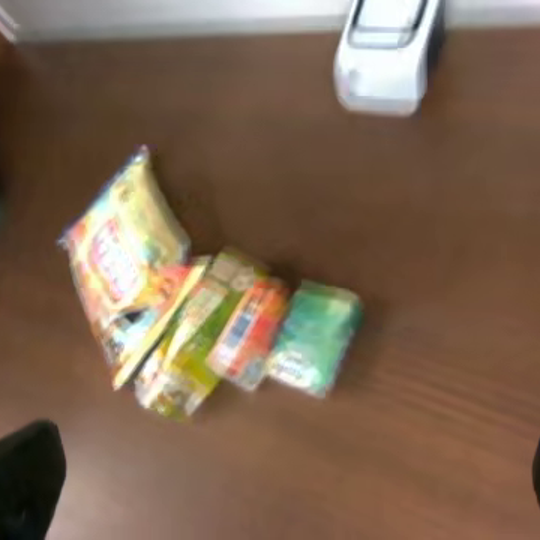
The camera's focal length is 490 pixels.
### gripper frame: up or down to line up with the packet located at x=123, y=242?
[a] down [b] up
a

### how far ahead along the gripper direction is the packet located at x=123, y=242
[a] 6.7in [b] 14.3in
b

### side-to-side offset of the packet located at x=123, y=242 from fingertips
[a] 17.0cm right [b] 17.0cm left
b

